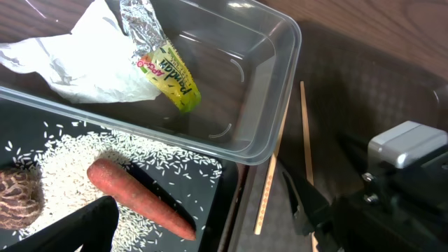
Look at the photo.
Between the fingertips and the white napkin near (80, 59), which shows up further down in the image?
the fingertips
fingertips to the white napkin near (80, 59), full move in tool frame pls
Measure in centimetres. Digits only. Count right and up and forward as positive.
-14.9, 3.2, 16.7
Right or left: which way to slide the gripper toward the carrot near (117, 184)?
left
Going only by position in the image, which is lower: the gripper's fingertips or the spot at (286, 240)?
the spot at (286, 240)
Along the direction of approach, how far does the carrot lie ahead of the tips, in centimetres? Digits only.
10.3
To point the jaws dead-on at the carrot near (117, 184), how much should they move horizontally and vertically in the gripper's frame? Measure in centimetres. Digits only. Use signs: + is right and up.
-10.6, -7.6
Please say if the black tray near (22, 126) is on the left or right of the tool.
left
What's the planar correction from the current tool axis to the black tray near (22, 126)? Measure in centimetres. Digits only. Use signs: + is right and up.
-20.6, -2.8
